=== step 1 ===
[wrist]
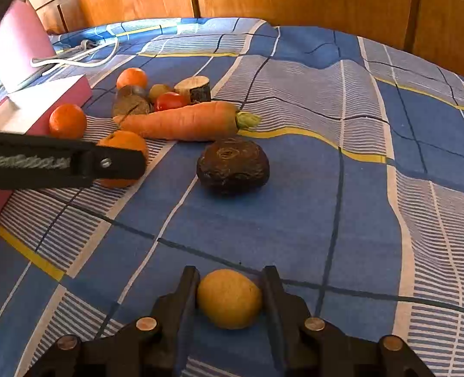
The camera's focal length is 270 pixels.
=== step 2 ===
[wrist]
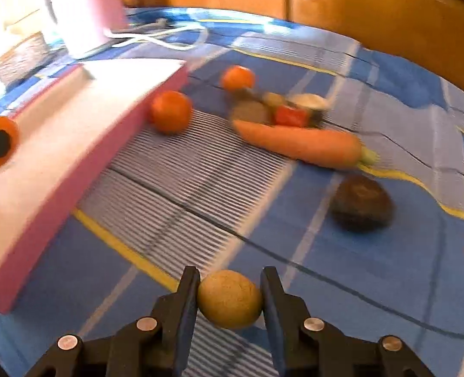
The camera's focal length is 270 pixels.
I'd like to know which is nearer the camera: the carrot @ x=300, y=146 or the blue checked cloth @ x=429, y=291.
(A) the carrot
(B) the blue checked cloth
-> (B)
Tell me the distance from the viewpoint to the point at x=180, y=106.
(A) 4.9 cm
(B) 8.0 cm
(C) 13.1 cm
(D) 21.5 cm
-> (D)
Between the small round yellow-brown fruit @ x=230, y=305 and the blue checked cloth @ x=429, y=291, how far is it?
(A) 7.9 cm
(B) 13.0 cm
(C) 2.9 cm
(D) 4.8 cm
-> (B)
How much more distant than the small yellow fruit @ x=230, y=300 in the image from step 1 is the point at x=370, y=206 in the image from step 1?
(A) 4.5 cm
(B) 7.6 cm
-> (A)
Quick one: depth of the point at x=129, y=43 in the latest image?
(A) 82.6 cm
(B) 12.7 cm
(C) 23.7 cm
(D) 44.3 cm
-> (D)
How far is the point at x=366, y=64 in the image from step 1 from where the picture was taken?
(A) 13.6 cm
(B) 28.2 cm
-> (B)
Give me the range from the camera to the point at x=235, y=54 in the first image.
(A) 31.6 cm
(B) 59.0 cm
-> (A)
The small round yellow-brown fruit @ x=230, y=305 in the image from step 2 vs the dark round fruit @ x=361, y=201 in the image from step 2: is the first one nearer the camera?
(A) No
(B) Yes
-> (B)
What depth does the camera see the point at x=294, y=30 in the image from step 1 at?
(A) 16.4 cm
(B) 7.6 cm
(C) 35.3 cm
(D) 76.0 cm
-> (C)
